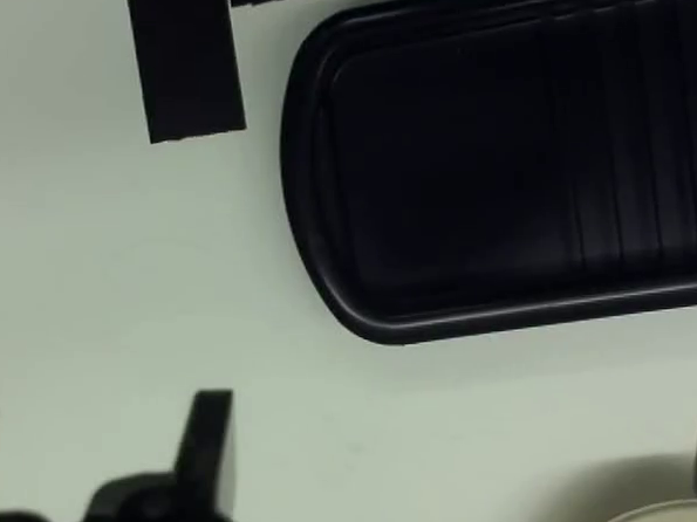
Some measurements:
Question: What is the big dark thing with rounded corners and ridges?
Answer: It is a black tray.

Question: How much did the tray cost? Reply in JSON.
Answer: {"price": null, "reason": "The price can't be told from a photo."}

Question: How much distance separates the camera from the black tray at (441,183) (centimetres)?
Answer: 41.0 centimetres

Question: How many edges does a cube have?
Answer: A cube has 12 edges.

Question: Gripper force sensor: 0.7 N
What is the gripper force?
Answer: 0.7 N

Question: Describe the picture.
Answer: A black tray with rounded corners lies on a pale surface, with a strip of black at the upper left, dark gripper parts at the lower left and the pale rim of something round at the lower right.

